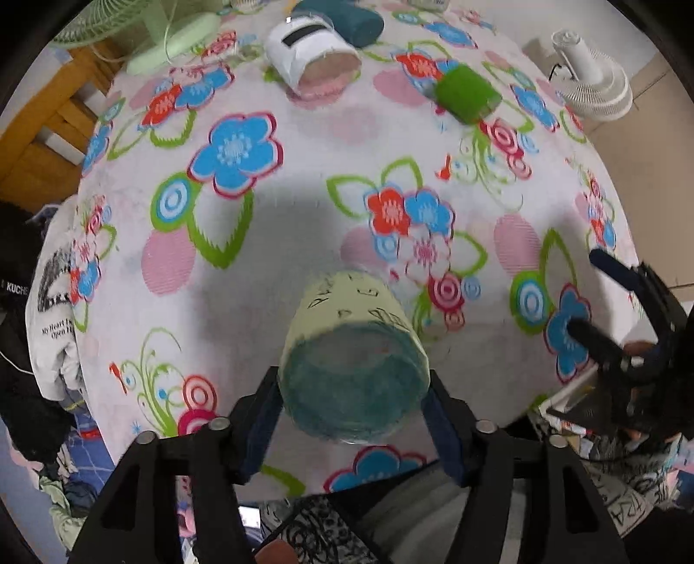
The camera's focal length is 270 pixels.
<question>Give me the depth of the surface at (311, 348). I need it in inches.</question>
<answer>The surface at (311, 348) is at a depth of 3.5 inches.</answer>
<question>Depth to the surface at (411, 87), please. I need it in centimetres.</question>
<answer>The z-distance from the camera to the surface at (411, 87) is 19.7 centimetres.</answer>
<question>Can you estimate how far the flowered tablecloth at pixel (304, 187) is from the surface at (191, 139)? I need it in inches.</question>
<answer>From the surface at (191, 139) to the flowered tablecloth at pixel (304, 187) it is 5.2 inches.</answer>
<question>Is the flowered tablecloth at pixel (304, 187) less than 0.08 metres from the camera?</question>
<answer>nope</answer>
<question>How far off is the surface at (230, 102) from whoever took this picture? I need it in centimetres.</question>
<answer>The z-distance from the camera to the surface at (230, 102) is 18.4 centimetres.</answer>
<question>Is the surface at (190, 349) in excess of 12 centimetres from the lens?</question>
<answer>yep</answer>
